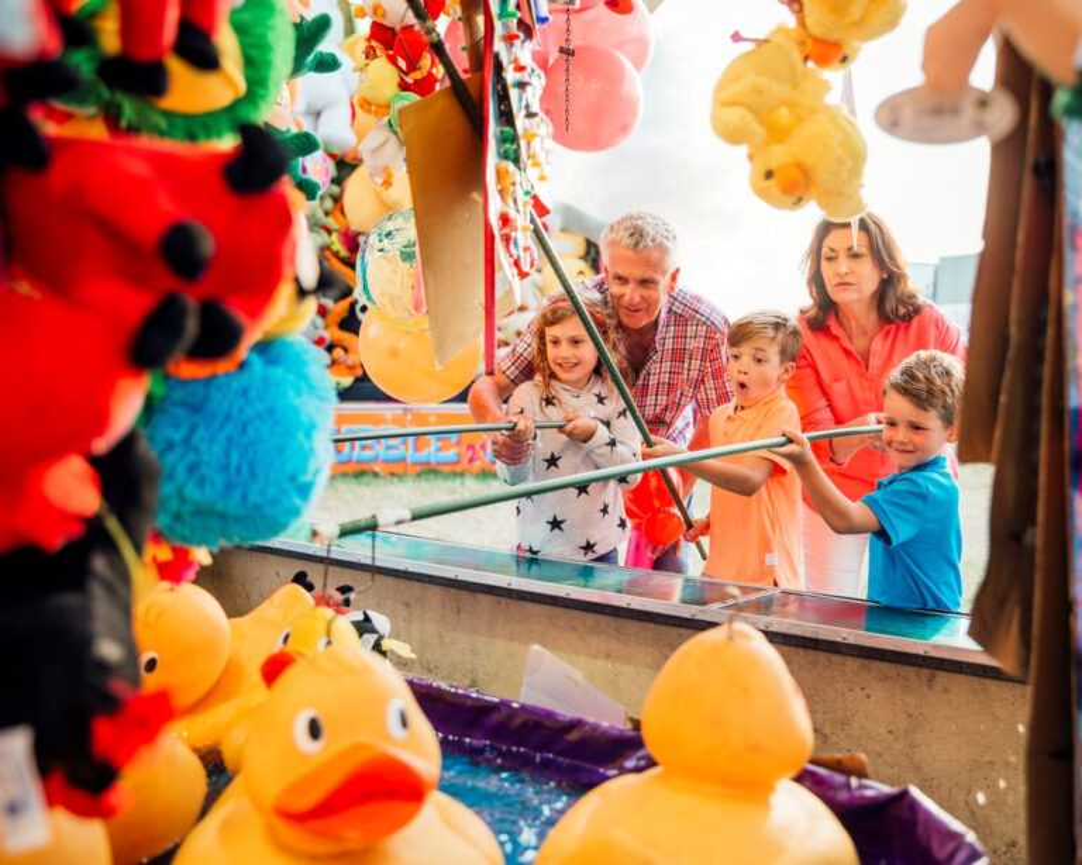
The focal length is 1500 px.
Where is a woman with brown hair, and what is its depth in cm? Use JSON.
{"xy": [855, 371], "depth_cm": 428.4}
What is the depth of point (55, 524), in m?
1.920
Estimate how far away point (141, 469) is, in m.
2.027
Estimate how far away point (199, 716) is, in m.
3.031
